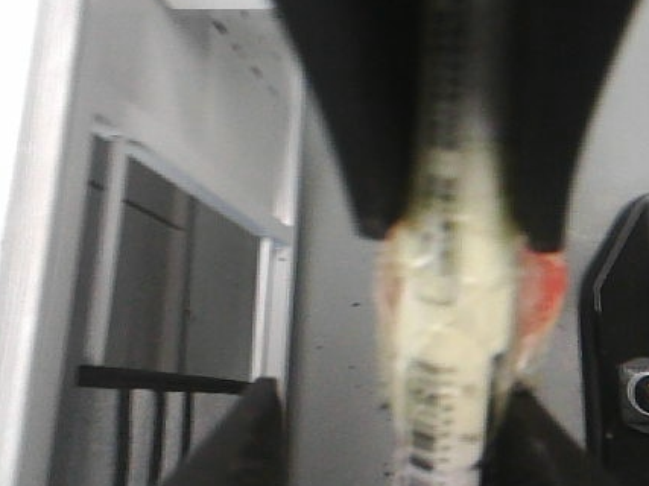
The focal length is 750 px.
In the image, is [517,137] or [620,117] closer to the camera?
[517,137]

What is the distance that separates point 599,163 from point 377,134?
109.5 centimetres

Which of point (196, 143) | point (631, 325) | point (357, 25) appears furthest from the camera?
point (631, 325)

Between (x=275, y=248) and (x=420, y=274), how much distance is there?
63.0 centimetres

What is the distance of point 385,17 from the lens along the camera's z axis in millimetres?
83

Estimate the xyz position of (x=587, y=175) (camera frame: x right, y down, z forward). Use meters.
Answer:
(0.395, -0.102, 1.099)

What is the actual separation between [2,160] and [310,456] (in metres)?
0.85

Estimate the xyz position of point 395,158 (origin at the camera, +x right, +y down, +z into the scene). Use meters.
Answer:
(0.009, -0.010, 0.092)

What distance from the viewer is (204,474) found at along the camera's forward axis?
85 millimetres

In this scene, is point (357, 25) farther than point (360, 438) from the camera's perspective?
No

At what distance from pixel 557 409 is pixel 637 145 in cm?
41.4

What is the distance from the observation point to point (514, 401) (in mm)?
104

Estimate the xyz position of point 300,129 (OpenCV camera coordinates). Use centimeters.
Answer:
(-2.5, -11.7, 77.8)

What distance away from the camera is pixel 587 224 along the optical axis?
1.08 m

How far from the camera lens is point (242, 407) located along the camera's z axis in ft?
0.33

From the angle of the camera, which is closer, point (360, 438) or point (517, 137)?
point (517, 137)

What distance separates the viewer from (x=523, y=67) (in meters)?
0.08

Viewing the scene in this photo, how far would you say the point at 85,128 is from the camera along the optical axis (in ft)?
1.24

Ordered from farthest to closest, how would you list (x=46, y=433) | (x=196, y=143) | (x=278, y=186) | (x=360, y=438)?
(x=360, y=438), (x=278, y=186), (x=196, y=143), (x=46, y=433)

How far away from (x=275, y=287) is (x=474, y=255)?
62.7cm

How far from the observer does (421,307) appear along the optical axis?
0.324 ft

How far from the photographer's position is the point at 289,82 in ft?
2.52
